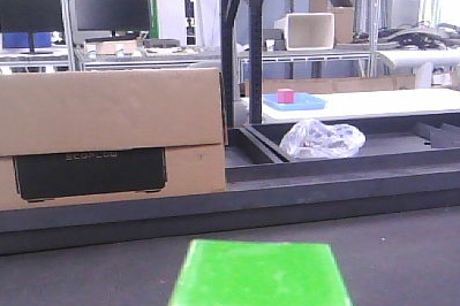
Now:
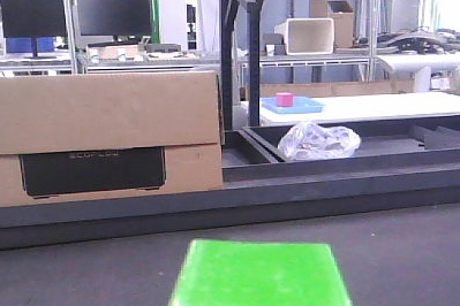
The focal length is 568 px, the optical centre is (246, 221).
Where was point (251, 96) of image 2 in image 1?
[253, 92]
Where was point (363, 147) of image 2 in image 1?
[368, 146]
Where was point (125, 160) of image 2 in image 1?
[124, 161]
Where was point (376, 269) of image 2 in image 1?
[387, 276]
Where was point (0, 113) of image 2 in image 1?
out of view
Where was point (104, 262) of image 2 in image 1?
[102, 269]
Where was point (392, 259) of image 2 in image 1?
[403, 265]
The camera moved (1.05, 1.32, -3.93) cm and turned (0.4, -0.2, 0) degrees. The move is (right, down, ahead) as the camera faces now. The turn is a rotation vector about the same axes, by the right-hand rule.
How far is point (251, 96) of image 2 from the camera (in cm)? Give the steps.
In image 1: (253, 92)
Lens distortion: small
With the camera's turn undone = (253, 92) rotated by (-0.4, 0.2, 0) degrees = (255, 96)
Shift in x = 255 − 251 = 4 px, too small to triangulate
Estimated depth ≈ 194.5 cm
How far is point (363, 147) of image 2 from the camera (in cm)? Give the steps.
In image 1: (368, 146)
Lens distortion: small
With the camera's turn undone = (368, 146) rotated by (-0.4, 0.2, 0) degrees = (370, 150)
Shift in x = 370 − 363 = 7 px, too small to triangulate
Estimated depth ≈ 186.7 cm
